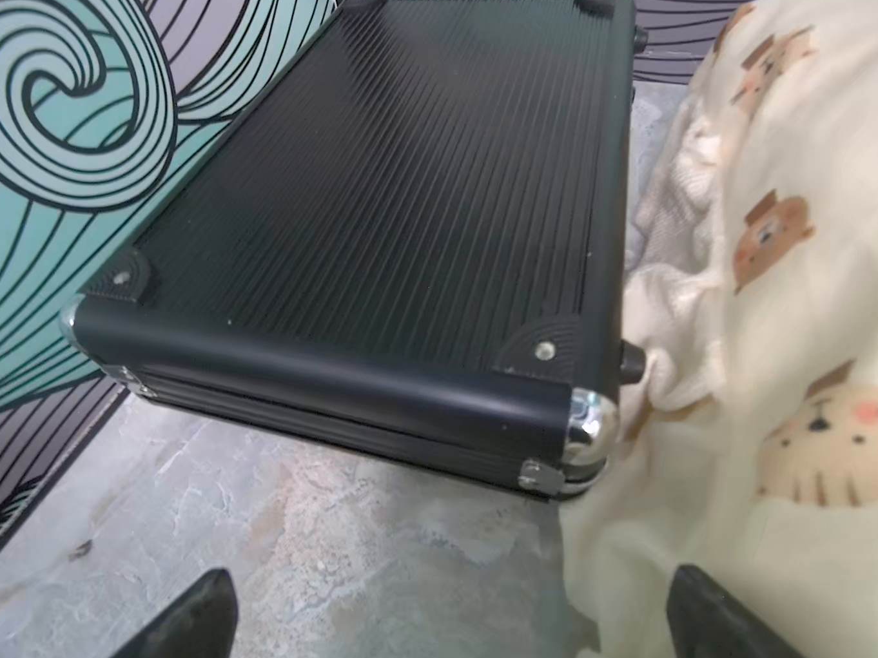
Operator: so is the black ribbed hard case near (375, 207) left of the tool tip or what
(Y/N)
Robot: Y
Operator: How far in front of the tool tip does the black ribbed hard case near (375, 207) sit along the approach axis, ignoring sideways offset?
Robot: 0.120 m forward.
